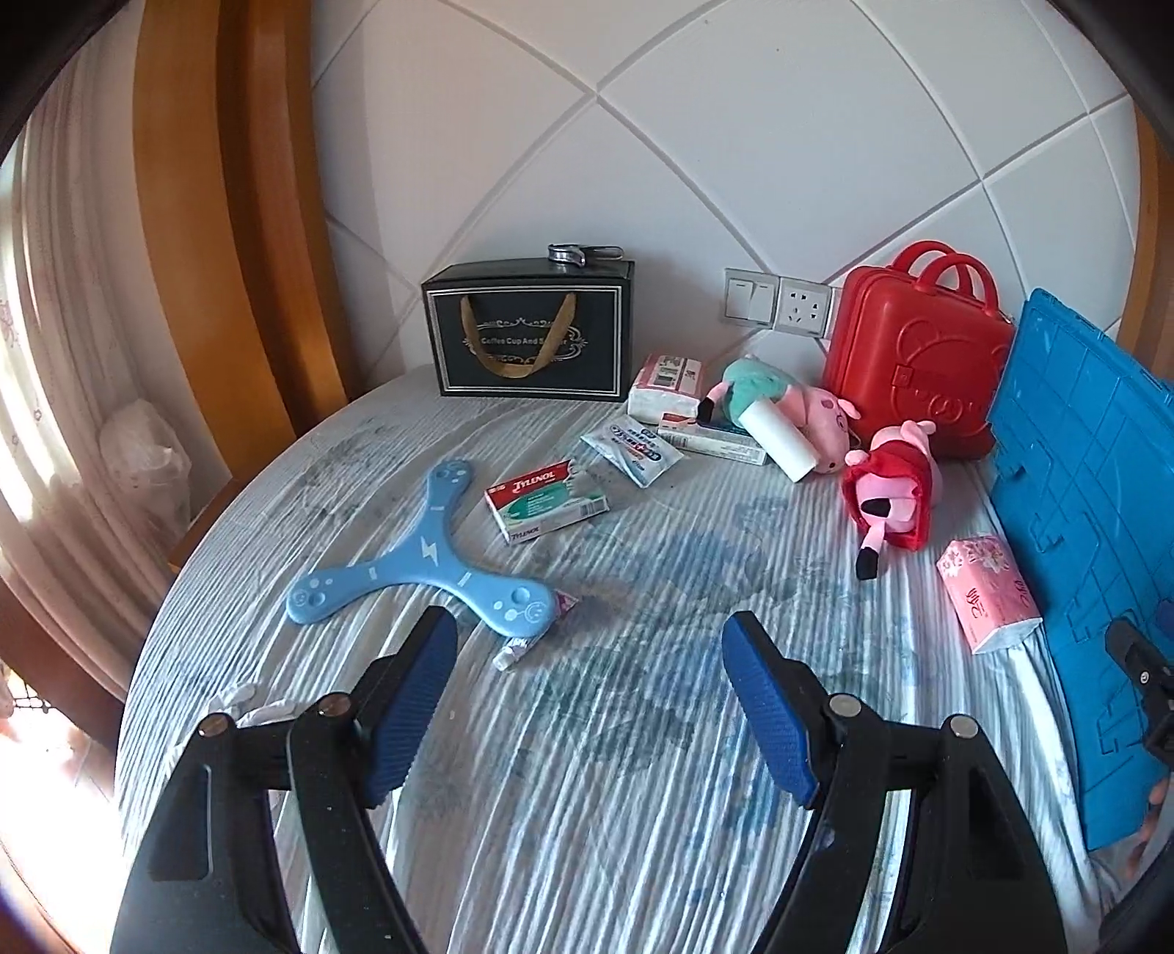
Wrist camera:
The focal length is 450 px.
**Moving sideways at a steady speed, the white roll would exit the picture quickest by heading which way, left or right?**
right

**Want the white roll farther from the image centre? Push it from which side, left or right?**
left

